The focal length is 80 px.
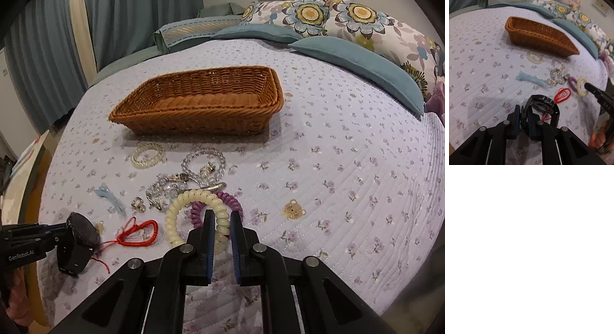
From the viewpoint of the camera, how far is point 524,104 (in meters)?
0.137

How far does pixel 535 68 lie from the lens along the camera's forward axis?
198 millimetres

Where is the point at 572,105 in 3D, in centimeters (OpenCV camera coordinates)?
(10.4, 5.7, 17.3)

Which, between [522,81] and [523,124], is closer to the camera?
[523,124]

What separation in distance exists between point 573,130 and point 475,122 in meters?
0.201

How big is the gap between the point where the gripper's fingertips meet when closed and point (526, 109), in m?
0.025

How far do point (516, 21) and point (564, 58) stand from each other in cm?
26.0

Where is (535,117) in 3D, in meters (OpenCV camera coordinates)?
(0.005, 0.041, 0.087)

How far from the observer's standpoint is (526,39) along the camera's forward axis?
0.198 metres

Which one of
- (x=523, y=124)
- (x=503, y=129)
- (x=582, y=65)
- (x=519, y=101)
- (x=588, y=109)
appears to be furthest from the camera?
(x=582, y=65)

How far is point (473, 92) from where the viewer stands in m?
0.109

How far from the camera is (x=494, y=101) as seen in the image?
0.388 ft

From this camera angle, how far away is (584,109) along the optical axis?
18.5cm

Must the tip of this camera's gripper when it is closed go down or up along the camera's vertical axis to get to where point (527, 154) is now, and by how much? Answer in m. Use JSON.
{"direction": "down", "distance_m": 0.076}

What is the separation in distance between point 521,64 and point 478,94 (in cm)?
12.0

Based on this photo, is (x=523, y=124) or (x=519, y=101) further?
(x=519, y=101)

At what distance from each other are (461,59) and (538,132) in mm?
215

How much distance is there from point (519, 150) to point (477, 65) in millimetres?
184

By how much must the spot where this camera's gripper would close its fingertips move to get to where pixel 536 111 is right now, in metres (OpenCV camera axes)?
(0.022, 0.011, 0.009)

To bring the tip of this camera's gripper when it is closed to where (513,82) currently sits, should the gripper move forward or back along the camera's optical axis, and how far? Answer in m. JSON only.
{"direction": "forward", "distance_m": 0.024}

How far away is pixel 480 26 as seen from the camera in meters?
0.229

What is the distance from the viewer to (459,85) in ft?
0.334

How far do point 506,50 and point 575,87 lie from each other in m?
0.232

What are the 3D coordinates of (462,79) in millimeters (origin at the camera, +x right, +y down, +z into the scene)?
(-134, -8, 110)

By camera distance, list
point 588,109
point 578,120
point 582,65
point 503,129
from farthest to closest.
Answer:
point 582,65
point 588,109
point 578,120
point 503,129

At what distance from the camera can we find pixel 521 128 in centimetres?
10.9
